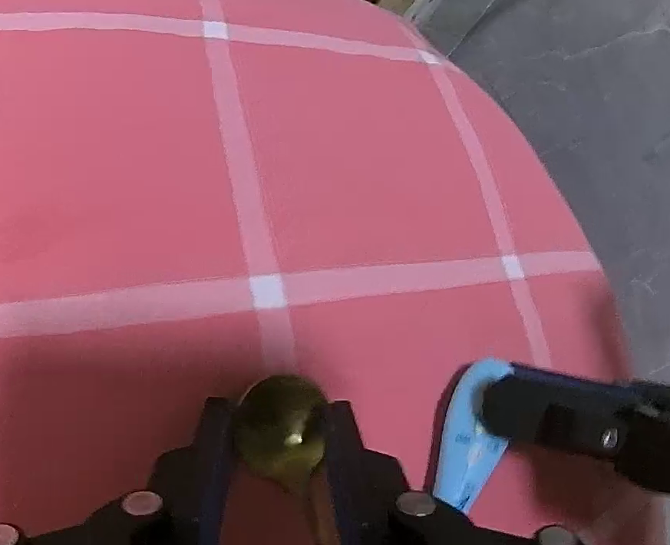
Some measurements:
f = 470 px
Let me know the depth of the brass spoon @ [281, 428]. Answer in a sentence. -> The depth at the brass spoon @ [281, 428] is 110 millimeters.
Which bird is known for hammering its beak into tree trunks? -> The woodpecker.
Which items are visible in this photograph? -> A gold-coloured spoon, a light blue object, black gripper parts, a checked cloth and a grey floor are visible.
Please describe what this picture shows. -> The picture shows a black gripper at a gold-coloured spoon above a reddish-pink checked cloth with a curved edge, with a light blue object beside another black mechanical part and a grey floor beyond.
